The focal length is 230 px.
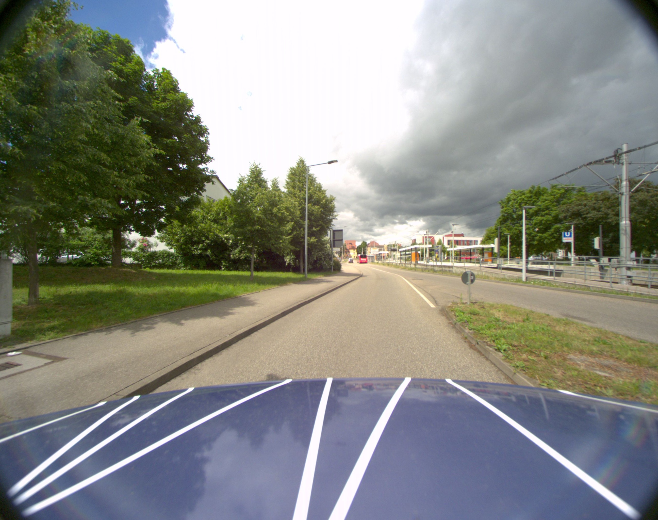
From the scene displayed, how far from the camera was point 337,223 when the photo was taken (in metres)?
20.6

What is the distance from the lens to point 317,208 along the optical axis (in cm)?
1814

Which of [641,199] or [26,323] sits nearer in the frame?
[26,323]

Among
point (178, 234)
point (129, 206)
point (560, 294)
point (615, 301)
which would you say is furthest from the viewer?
point (178, 234)

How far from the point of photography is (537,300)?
332 inches

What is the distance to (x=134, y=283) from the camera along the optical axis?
1052cm

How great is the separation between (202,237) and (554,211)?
143 feet

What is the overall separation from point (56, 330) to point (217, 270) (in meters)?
17.6

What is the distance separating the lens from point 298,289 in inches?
476

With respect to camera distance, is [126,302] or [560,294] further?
[560,294]

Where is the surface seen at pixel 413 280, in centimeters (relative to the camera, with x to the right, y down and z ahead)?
(591, 128, 1640)

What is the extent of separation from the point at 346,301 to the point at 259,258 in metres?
15.0

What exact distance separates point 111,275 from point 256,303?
8.36 metres

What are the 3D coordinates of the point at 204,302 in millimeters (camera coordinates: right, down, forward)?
(-4198, 1328, 7732)

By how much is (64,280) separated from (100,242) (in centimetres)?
1077

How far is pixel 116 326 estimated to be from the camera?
16.6 feet

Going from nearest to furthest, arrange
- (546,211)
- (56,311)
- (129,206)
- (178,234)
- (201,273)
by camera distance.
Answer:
(56,311) < (129,206) < (201,273) < (178,234) < (546,211)

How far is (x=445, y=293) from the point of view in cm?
1054

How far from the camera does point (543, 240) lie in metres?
37.1

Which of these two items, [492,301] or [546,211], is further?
[546,211]

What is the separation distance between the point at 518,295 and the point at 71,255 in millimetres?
28255

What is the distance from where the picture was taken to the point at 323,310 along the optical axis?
7937mm

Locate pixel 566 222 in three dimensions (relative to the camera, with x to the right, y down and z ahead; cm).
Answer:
(2665, -454, 2611)
